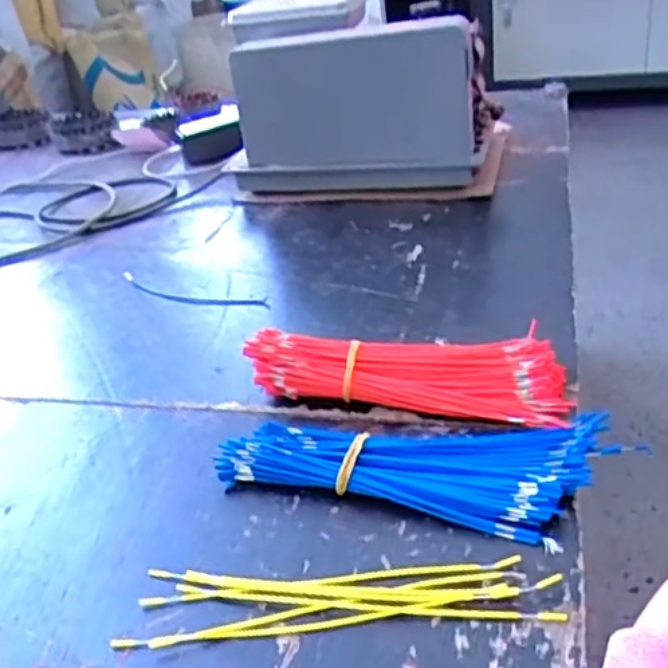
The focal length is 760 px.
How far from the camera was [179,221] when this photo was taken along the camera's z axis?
1.007 meters

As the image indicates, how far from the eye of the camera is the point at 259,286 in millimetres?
816

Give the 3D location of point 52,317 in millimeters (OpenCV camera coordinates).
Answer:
(-289, -18, 799)

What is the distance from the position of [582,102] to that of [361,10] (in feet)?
4.880

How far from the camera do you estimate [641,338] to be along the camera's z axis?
1.578 m

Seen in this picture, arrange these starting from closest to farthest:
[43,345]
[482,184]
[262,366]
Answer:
[262,366], [43,345], [482,184]

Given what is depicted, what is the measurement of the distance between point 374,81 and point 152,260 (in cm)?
38.4

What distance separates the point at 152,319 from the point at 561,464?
1.478 ft

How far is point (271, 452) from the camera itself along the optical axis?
547 mm

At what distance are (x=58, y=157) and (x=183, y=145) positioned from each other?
23.9cm

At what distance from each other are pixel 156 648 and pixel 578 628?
23.8cm

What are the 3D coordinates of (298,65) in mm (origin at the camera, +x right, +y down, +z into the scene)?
(-47, -357, 1004)

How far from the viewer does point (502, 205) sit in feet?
3.045

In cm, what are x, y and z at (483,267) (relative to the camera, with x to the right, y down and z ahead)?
(15.6, -6.9, 78.8)

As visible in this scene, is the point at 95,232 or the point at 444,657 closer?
the point at 444,657

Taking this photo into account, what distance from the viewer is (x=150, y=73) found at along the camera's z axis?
2447 millimetres

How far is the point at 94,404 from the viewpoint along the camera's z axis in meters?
0.653

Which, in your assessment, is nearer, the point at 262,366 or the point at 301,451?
the point at 301,451

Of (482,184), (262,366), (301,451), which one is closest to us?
(301,451)

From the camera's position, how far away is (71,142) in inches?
51.98

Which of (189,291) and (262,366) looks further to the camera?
(189,291)

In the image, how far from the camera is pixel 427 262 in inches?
31.53

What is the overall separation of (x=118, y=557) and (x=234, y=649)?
0.383 feet
